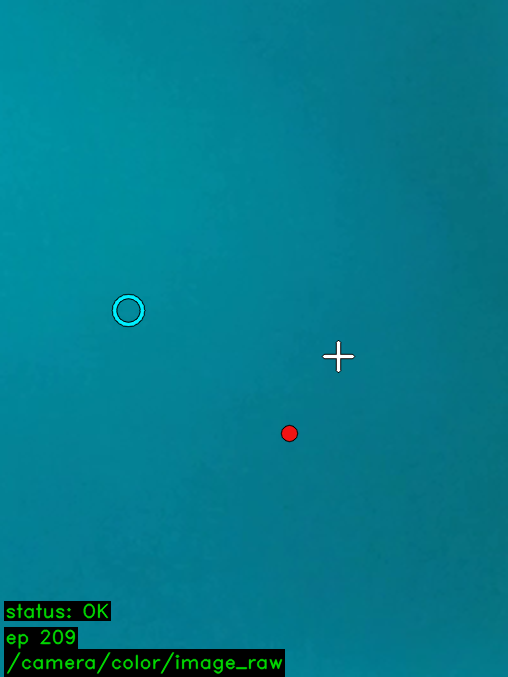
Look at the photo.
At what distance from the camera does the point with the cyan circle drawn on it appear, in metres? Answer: ~0.09 metres
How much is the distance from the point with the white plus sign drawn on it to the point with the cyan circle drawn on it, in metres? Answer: ~0.02 metres
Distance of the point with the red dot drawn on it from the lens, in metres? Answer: ~0.10 metres
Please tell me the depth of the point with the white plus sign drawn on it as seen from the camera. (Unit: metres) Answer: ~0.10 metres
